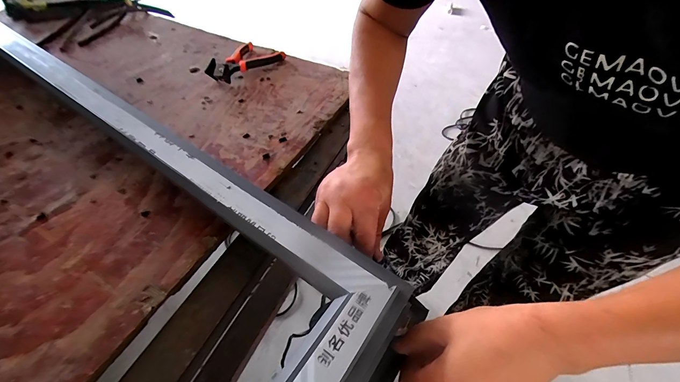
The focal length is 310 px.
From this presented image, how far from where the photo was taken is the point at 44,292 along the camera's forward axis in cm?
30.8

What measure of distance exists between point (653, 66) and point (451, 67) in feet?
7.022

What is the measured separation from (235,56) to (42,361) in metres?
0.567

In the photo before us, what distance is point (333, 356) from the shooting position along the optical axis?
0.703ft

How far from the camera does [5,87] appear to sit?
502mm

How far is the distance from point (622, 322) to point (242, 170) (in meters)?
0.421

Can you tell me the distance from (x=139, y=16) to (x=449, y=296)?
131.3cm

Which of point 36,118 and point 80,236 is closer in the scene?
point 80,236

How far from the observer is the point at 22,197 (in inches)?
15.12

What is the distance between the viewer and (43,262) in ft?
1.077

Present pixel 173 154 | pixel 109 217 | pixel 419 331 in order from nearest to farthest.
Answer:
pixel 419 331, pixel 173 154, pixel 109 217

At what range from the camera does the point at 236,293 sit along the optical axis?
0.336 metres

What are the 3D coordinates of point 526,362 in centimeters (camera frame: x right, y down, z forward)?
(13.1, 12.1, 21.6)

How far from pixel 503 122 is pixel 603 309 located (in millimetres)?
326

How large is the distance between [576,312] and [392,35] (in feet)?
1.209

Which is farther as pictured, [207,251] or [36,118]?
[36,118]

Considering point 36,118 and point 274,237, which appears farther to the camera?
point 36,118

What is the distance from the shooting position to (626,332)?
0.206 m

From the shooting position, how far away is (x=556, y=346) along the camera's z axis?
0.211 meters

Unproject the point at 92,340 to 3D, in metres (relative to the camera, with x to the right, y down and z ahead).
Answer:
(-0.228, 0.137, 0.281)

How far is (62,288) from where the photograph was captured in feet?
1.018

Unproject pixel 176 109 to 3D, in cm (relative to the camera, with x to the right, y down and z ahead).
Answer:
(-28.8, -14.5, 54.0)

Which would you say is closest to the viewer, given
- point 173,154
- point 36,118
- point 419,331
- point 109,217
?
point 419,331
